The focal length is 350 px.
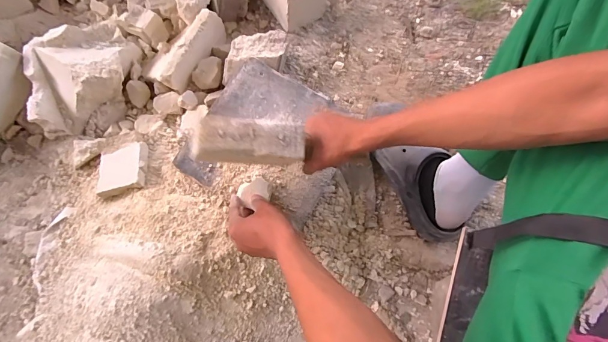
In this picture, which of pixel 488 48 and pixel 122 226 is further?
pixel 488 48

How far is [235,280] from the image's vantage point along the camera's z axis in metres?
0.530

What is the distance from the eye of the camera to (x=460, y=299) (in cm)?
48.9

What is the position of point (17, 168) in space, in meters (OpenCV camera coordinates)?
(-0.531, -0.004, 0.644)

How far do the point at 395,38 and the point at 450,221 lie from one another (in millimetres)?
411

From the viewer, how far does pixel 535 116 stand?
1.056ft

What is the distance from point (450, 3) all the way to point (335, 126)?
50.7cm

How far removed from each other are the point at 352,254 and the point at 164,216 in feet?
1.045

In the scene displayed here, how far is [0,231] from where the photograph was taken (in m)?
0.601

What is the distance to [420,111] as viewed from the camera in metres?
0.403

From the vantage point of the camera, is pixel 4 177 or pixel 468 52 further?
pixel 468 52

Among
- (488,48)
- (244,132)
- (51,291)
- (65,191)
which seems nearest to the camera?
(244,132)

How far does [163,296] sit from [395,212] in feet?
1.334

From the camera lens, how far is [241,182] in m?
0.573

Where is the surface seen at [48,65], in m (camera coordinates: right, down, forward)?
(-0.445, -0.185, 0.604)

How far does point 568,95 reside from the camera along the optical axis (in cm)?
30.0

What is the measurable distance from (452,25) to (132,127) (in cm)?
70.0

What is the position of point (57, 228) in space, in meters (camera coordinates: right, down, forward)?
(-0.421, 0.099, 0.592)

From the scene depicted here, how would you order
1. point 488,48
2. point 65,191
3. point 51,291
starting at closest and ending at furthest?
point 51,291 → point 65,191 → point 488,48

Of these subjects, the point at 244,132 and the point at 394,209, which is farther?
the point at 394,209

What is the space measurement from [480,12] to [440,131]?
0.531 metres

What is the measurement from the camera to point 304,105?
618 mm

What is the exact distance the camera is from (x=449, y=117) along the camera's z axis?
1.237 ft
